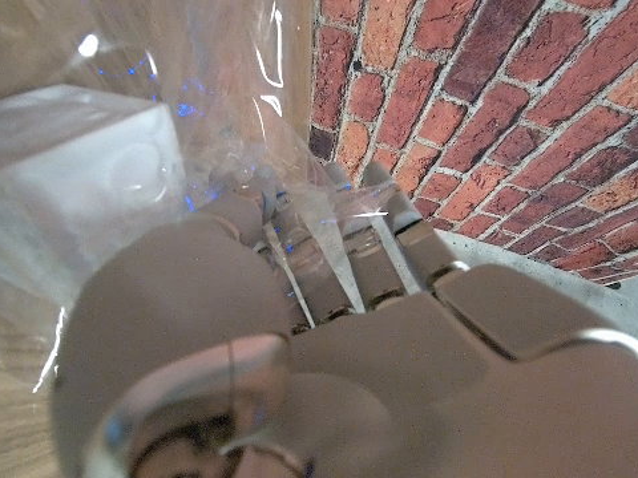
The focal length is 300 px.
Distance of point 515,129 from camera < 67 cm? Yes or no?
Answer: Yes
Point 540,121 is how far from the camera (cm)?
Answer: About 47.5 cm from the camera.
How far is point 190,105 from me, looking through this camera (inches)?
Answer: Its depth is about 7.9 in.
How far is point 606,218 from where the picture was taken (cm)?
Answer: It's 61.2 cm away.
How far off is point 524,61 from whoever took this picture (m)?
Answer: I'd estimate 0.409 m.
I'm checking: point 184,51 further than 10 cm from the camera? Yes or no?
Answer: Yes
